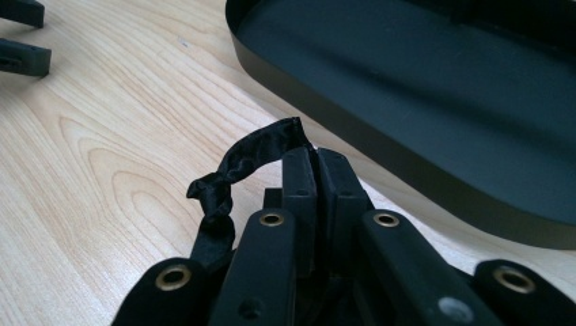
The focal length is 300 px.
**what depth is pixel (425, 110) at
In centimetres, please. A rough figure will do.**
18

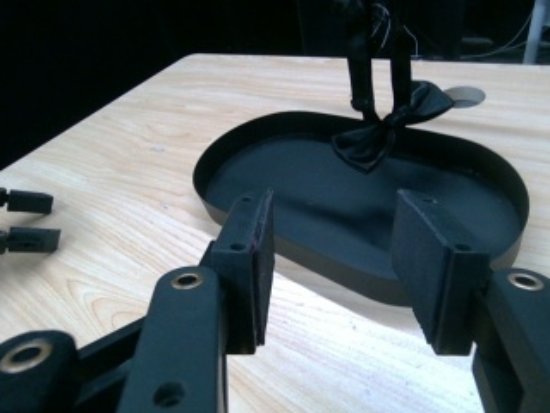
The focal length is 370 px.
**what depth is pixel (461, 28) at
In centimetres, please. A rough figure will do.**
149

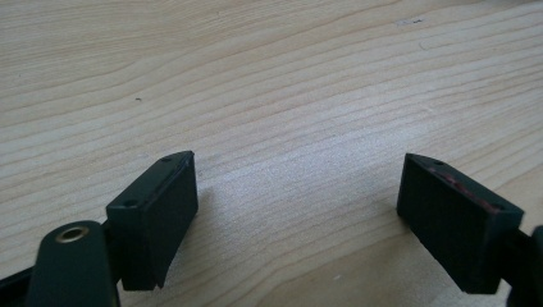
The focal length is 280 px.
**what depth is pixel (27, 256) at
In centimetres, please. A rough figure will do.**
10

